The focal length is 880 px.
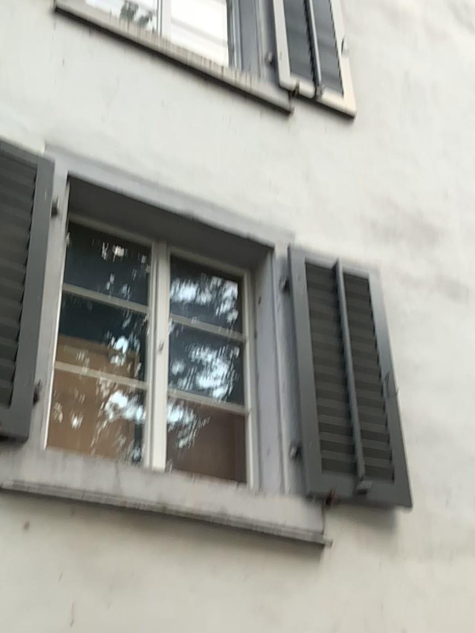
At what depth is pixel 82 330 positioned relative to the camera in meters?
4.33

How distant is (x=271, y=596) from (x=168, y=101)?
104 inches

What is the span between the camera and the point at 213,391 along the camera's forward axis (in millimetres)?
4121

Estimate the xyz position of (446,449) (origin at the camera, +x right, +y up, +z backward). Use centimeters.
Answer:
(106, -67, -438)

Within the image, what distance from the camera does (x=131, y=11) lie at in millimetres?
4903

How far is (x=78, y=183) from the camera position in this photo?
4.11 meters

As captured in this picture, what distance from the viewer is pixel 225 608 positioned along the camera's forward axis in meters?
3.30

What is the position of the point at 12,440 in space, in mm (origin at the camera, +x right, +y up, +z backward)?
(-823, -457, -3214)

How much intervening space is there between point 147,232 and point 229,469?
1.22 m

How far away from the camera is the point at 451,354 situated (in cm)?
478

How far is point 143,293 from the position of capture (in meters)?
4.60

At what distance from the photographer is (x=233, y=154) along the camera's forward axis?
475 centimetres

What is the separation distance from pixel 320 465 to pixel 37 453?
1280 mm

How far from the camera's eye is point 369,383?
13.8ft

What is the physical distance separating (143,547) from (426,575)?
4.53 feet

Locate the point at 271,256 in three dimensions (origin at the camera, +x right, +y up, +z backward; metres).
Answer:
(0.17, 0.30, -4.45)
